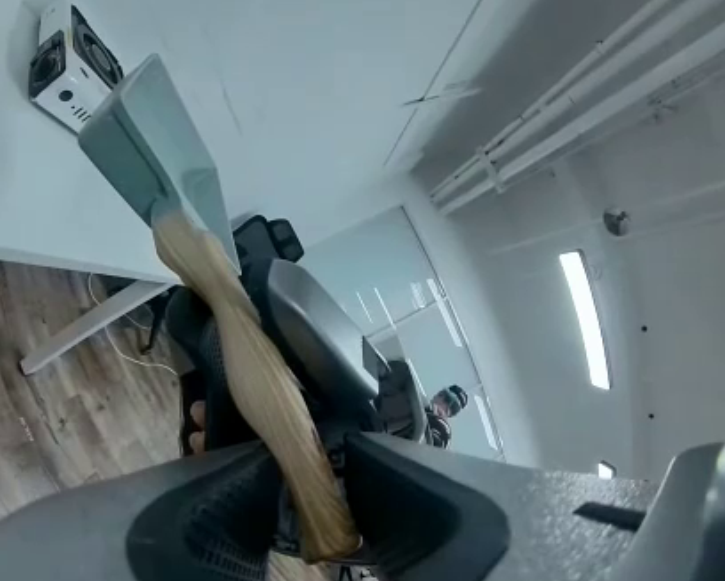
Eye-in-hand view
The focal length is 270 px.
Q1. If you measured from the camera, would the handle at pixel 254,372 or pixel 263,201 be closer? Answer "absent" if you can't see it.
A1. the handle at pixel 254,372

